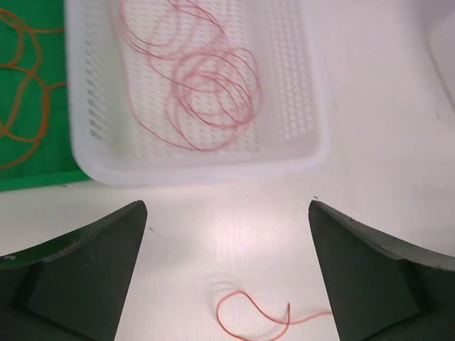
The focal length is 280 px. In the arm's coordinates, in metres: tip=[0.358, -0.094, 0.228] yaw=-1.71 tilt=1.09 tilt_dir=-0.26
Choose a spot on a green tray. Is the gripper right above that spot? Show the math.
Green tray: pixel (52, 166)
Going straight down, the gripper lands at: (188, 219)
Gap right in the image ~ -0.165 m
Gap up in the image ~ 0.060 m
Image right, in the arm's axes = (cos(yaw), sin(yaw)) = (cos(-1.71), sin(-1.71)) = (-0.139, -0.990)
Image up, in the arm's axes = (-sin(yaw), cos(yaw)) = (0.990, -0.139)
Move = gap right * image right + gap up * image up = -0.165 * (-0.139, -0.990) + 0.060 * (0.990, -0.139) = (0.082, 0.155) m
Target = tip + move = (0.358, -0.094) + (0.082, 0.155) = (0.440, 0.061) m
Distance to move = sqrt(0.082**2 + 0.155**2) = 0.175 m
Lined up (within 0.02 m)? 0.175 >= 0.02, so no
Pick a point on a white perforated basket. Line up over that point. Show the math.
White perforated basket: pixel (285, 140)
Going straight down, the gripper lands at: (188, 219)
Gap right in the image ~ 0.121 m
Gap up in the image ~ 0.103 m
Image right, in the arm's axes = (cos(yaw), sin(yaw)) = (cos(-1.71), sin(-1.71)) = (-0.139, -0.990)
Image up, in the arm's axes = (-sin(yaw), cos(yaw)) = (0.990, -0.139)
Move = gap right * image right + gap up * image up = 0.121 * (-0.139, -0.990) + 0.103 * (0.990, -0.139) = (0.085, -0.134) m
Target = tip + move = (0.358, -0.094) + (0.085, -0.134) = (0.443, -0.228) m
Distance to move = sqrt(0.085**2 + (-0.134)**2) = 0.159 m
Already lined up (within 0.02 m)? 0.159 >= 0.02, so no
